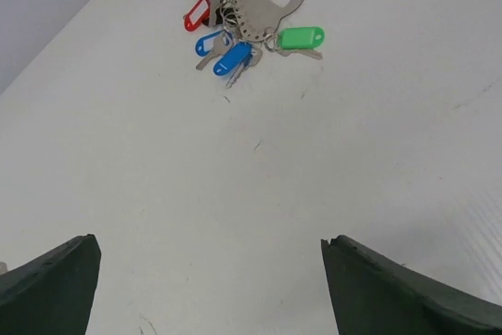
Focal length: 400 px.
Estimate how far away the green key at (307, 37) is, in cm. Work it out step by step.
Physical size ≈ 4.6 cm
Endpoints: (278, 39), (324, 37)
Apparent size = sqrt((324 - 278)^2 + (39 - 37)^2) = 46 px
Depth = focal length * physical size / apparent size = 400 * 4.6 / 46 = 40.0 cm
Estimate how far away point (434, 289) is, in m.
0.092
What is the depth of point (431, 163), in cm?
32.7
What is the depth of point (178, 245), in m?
0.445
